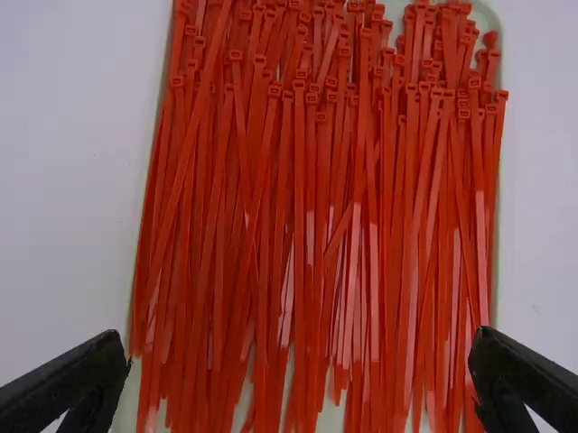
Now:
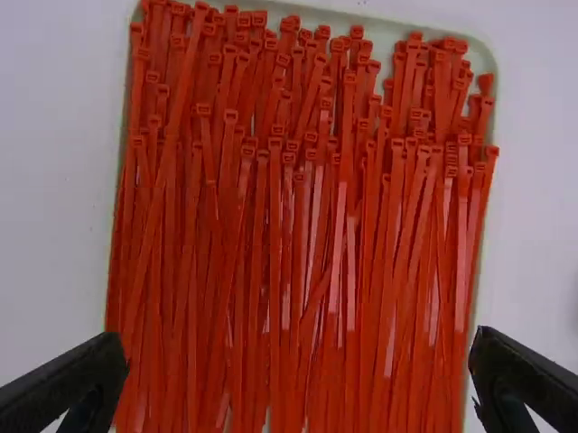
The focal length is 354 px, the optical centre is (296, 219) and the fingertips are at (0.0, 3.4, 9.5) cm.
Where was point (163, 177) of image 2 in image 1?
[197, 116]
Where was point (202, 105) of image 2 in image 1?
[234, 50]
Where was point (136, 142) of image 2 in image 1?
[176, 81]
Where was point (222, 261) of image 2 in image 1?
[249, 196]
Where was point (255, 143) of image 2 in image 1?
[281, 85]
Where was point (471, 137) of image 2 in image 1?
[481, 82]
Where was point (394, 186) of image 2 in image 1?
[410, 127]
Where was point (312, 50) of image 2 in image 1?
[330, 10]
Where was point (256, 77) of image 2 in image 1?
[282, 32]
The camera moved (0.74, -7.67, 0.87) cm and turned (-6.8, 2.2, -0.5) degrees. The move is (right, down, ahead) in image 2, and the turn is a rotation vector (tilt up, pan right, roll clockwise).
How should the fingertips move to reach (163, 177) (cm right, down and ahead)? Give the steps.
In image 1: (197, 116)
Lens distortion: small
Without the rotation = (197, 116) rotated by (6.8, -2.2, 0.5) degrees = (179, 66)
Shift in y = 66 - 177 = -111 px
Pixels from centre = 66 - 219 = -153 px
Depth = (focal length × move down - pixels from centre × move ahead) / shift = (354 × (-7.67) - (-153) × 0.87) / (-111) = (-2715.18 - (-133.11)) / (-111) = -2582.07 / (-111) = 23.3 cm
Right of the camera = (x - centre x) × depth / focal length = (163 - 296) × 23.3 / 354 = -8.8 cm
Down from the camera = (y - centre y) × depth / focal length = (177 - 219) × 23.3 / 354 = -2.8 cm
From the fingertips = (right, down, depth) - fingertips = (-8.8, -2.8, 23.3) - (0.0, 3.4, 9.5) = (-8.8, -6.2, 13.8) cm
Between the fingers? no
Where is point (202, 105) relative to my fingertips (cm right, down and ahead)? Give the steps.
In image 1: (234, 50)
Lens distortion: small
Without the rotation = (234, 50) rotated by (6.8, -2.2, 0.5) degrees = (217, -7)
Shift in y = -7 - 105 = -112 px
Pixels from centre = -7 - 219 = -226 px
Depth = (focal length × move down - pixels from centre × move ahead) / shift = (354 × (-7.67) - (-226) × 0.87) / (-112) = (-2715.18 - (-196.62)) / (-112) = -2518.56 / (-112) = 22.5 cm
Right of the camera ≈ -6.0 cm
Down from the camera ≈ -7.4 cm
From the fingertips = (right, down, depth) - fingertips = (-6.0, -7.4, 22.5) - (0.0, 3.4, 9.5) = (-6.0, -10.8, 13.0) cm
Between the fingers? no
